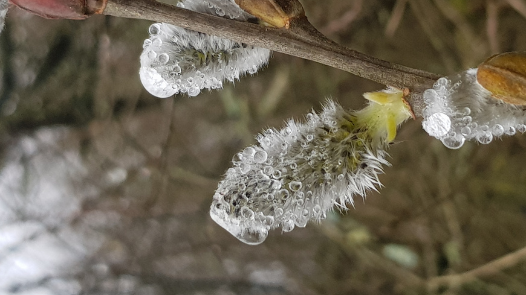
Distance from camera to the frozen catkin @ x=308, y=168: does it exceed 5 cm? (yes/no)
yes

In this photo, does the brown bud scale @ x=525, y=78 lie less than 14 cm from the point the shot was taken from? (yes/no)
yes

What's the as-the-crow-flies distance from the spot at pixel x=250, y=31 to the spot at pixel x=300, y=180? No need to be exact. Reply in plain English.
I get 2 cm.

